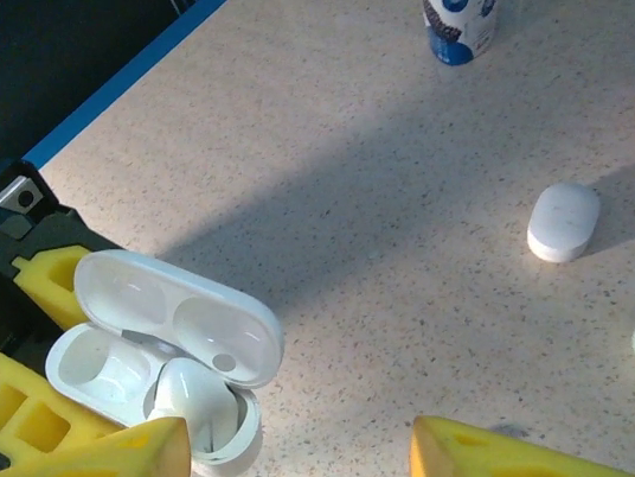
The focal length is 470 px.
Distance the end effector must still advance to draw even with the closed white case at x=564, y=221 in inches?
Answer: For the fingertips to be even with the closed white case at x=564, y=221, the arm must advance 9.2 in.
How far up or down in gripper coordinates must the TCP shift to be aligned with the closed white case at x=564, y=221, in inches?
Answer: The TCP, moving up or down in the end effector's frame to center on the closed white case at x=564, y=221, needs to go 1.6 in down.
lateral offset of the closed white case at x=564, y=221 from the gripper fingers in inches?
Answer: Centering the tool tip on the closed white case at x=564, y=221 calls for a sideways translation of 7.4 in right.
